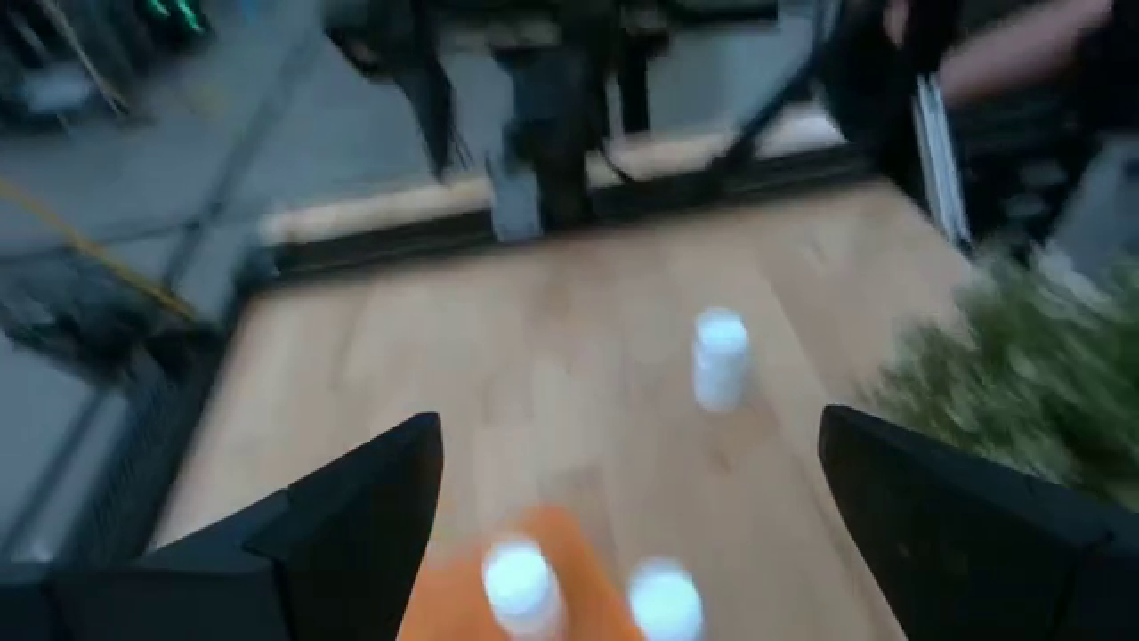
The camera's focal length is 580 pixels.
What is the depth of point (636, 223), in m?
0.632
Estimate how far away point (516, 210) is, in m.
0.641
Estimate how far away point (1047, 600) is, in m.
0.061
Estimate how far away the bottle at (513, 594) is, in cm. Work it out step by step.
Actual size ~ 3.9 cm
Edge pixels: (490, 602), (558, 582)
Size in pixels = sqrt((558 - 490)**2 + (602 - 582)**2) = 71 px
Depth = focal length * actual size / size in pixels = 580 * 3.9 / 71 = 31.9 cm
